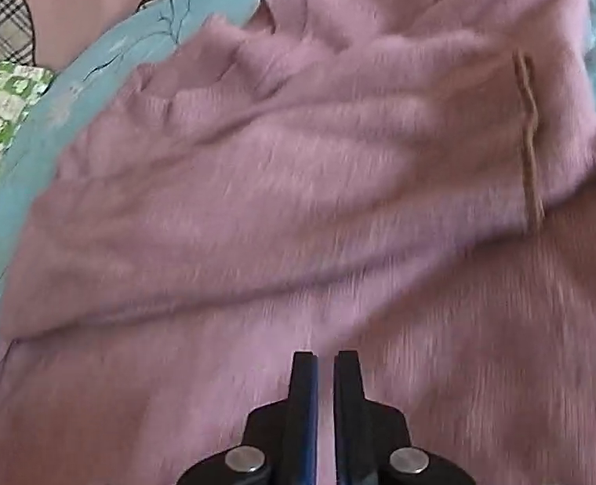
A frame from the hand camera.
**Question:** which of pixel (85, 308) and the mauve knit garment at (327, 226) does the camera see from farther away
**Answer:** Pixel (85, 308)

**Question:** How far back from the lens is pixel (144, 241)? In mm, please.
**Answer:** About 264 millimetres

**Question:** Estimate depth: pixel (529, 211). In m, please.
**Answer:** About 0.152 metres

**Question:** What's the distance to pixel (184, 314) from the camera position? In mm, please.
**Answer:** About 238 millimetres

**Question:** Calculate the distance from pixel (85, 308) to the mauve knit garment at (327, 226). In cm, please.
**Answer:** About 17.4 centimetres

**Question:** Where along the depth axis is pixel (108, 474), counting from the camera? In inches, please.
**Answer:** About 8.2 inches

